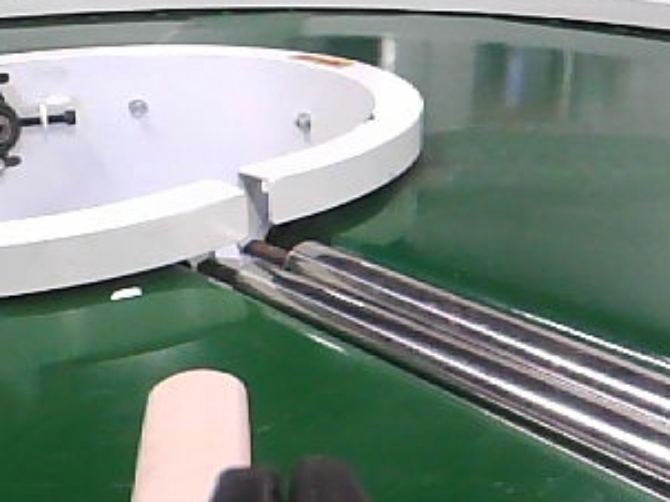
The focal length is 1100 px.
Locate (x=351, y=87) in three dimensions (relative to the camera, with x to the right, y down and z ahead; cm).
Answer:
(1.5, -14.7, 99.1)

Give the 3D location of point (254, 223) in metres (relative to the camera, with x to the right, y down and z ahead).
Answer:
(-0.052, -0.018, 0.704)

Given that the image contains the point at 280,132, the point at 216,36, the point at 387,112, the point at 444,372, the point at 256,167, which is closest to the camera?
the point at 444,372

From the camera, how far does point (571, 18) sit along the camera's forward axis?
1488 mm

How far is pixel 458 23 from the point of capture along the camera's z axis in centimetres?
151.2

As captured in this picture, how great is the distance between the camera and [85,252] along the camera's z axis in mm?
630

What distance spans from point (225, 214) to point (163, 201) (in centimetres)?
3.9

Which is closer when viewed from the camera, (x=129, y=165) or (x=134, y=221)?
(x=134, y=221)

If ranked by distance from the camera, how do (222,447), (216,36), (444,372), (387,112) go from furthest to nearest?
(216,36), (387,112), (444,372), (222,447)

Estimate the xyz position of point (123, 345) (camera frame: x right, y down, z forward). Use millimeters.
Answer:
(-112, 50, 573)

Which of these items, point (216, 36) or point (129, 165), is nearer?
point (129, 165)

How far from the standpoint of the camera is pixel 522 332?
58.0 cm

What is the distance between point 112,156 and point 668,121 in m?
0.562

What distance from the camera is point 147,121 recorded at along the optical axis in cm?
116.1

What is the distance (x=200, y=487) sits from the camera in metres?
0.342

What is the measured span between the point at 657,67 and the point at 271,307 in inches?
28.58

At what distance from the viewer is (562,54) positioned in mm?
1282

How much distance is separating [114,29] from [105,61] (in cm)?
41.8

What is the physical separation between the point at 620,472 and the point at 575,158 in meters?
0.470

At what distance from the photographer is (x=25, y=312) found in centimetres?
61.0

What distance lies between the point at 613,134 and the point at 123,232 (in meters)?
0.484

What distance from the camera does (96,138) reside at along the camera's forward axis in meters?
1.160

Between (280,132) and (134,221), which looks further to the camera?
(280,132)
